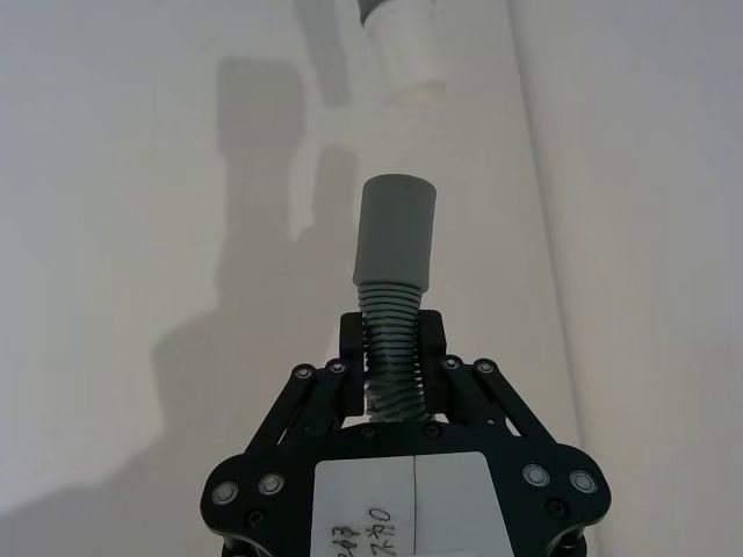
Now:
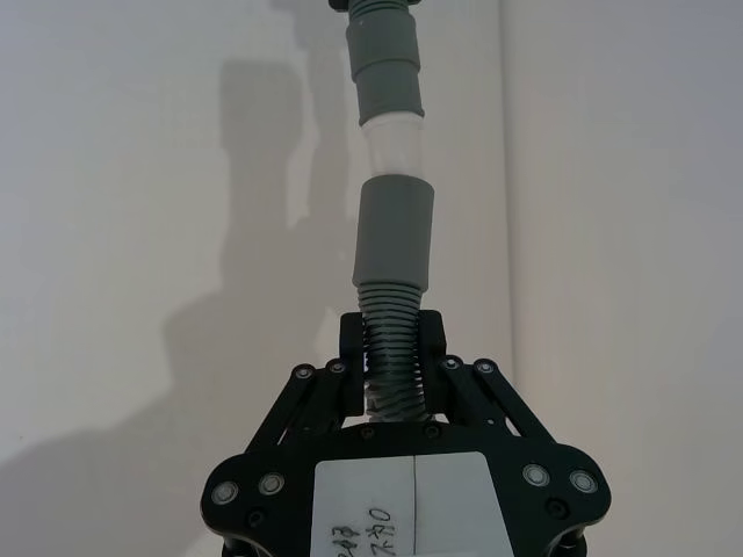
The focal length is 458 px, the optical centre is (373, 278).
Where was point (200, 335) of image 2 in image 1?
[221, 298]
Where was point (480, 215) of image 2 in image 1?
[500, 130]
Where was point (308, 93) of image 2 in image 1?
[291, 18]
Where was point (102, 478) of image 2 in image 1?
[146, 460]
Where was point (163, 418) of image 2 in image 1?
[197, 390]
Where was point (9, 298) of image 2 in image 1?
[11, 284]
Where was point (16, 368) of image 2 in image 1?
[33, 357]
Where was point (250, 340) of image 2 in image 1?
[275, 297]
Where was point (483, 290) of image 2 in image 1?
[516, 212]
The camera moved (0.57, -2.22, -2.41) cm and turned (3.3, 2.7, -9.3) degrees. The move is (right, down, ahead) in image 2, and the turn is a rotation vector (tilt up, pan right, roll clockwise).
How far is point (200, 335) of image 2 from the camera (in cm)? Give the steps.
Same point in image 1: (221, 298)
Lens distortion: small
Corrected for the turn = (221, 298) rotated by (-3.3, -2.7, 9.3) degrees = (193, 298)
Shift in y = 298 − 335 = -37 px
Pixels from centre = 298 − 278 = 20 px
Depth = (focal length × move down − pixels from centre × move ahead) / shift = (458 × (-2.22) − 20 × (-2.41)) / (-37) = (-1016.76 − (-48.2)) / (-37) = -968.56 / (-37) = 26.2 cm
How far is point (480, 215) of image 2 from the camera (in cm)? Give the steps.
Same point in image 1: (500, 130)
Lens distortion: small
Corrected for the turn = (500, 130) rotated by (-3.3, -2.7, 9.3) degrees = (495, 180)
Shift in y = 180 − 215 = -35 px
Pixels from centre = 180 − 278 = -98 px
Depth = (focal length × move down − pixels from centre × move ahead) / shift = (458 × (-2.22) − (-98) × (-2.41)) / (-35) = (-1016.76 − 236.18) / (-35) = -1252.94 / (-35) = 35.8 cm
